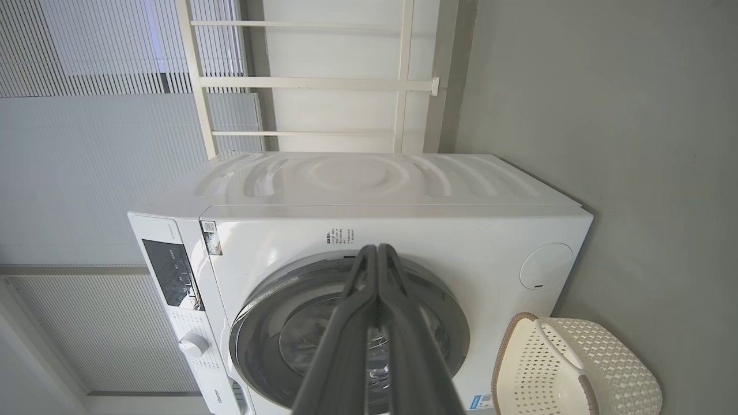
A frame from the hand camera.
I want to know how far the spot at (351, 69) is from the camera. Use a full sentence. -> The camera sees the spot at (351, 69) at a depth of 1032 millimetres.
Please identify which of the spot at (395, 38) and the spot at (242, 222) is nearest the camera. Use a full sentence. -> For the spot at (395, 38) versus the spot at (242, 222), closer to the camera is the spot at (242, 222).
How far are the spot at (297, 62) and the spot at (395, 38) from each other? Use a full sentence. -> Taking depth into account, the spot at (297, 62) and the spot at (395, 38) are 361 millimetres apart.
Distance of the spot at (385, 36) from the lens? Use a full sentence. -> The camera depth at the spot at (385, 36) is 1003 millimetres.
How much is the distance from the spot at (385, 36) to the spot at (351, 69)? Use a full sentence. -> The 3D distance between the spot at (385, 36) and the spot at (351, 69) comes to 162 millimetres.
